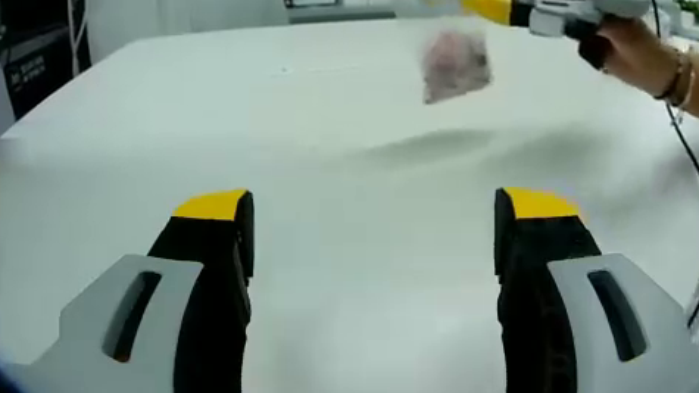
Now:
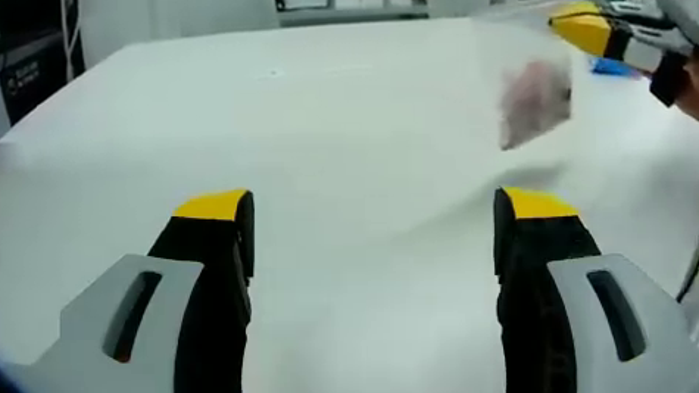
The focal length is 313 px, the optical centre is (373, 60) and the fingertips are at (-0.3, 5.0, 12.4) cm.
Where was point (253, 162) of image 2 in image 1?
[256, 161]
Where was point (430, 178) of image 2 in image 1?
[439, 180]
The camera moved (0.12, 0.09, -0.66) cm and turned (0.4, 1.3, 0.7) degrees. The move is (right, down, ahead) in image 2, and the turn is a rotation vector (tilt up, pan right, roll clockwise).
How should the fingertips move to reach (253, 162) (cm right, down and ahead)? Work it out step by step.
Same point in image 1: (256, 161)
Lens distortion: too large to triangulate
Estimated depth ≈ 30.1 cm
Right of the camera ≈ -12.6 cm
Down from the camera ≈ 10.8 cm
Offset = (right, down, depth) − fingertips = (-12.6, 10.8, 30.1) − (-0.3, 5.0, 12.4) = (-12.3, 5.8, 17.7) cm
Between the fingers? no
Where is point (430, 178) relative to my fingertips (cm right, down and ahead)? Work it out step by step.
Same point in image 1: (439, 180)
Lens distortion: small
Corrected for the turn = (439, 180) rotated by (-0.4, -1.3, -0.7) degrees = (433, 181)
Disparity in x = 433 − 430 = 3 px, too small to triangulate
Estimated depth ≈ 28.1 cm
Right of the camera ≈ 5.4 cm
Down from the camera ≈ 11.3 cm
Offset = (right, down, depth) − fingertips = (5.4, 11.3, 28.1) − (-0.3, 5.0, 12.4) = (5.7, 6.3, 15.7) cm
Between the fingers? no
